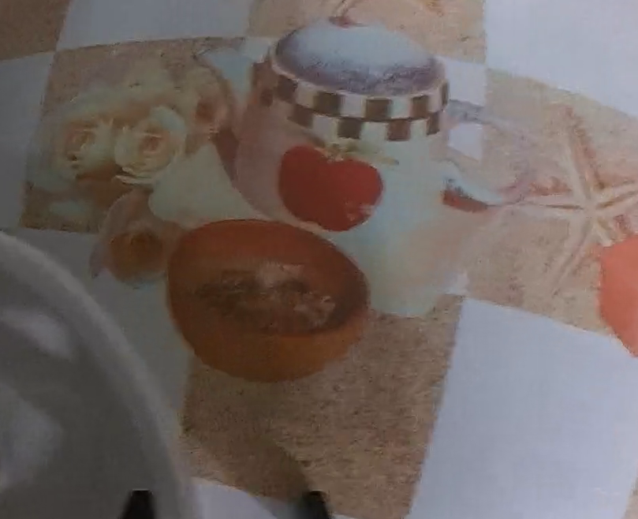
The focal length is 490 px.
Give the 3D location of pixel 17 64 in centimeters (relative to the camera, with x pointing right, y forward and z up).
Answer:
(-9.9, 14.0, 7.6)

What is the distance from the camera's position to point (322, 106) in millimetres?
126

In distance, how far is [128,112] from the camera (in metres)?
0.133

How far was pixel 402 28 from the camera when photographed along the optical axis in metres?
0.126

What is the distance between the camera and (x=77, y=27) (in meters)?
0.138

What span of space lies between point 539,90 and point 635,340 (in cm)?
7.0

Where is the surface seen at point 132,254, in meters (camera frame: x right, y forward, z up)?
(-0.051, 0.129, 0.003)

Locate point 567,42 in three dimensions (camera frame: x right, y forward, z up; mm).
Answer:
(75, 121, 68)

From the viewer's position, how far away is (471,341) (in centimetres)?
11.6

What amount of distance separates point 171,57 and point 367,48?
0.184ft

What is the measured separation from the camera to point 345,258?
0.122m

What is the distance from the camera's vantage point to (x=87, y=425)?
4.76 inches

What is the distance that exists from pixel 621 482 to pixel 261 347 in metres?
0.108

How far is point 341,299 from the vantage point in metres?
0.121

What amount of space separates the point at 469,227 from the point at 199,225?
0.069 meters

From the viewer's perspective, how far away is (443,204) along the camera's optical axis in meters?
0.120

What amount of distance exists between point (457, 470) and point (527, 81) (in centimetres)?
10.5

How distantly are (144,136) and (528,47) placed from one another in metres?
0.112
